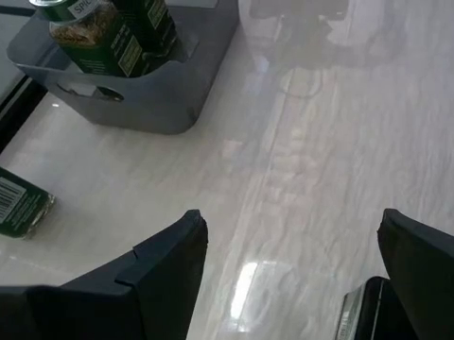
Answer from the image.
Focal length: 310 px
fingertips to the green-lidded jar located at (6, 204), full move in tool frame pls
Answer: Left by 19.8 cm, down by 4.1 cm and forward by 10.2 cm.
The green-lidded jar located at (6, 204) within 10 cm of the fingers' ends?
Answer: No.
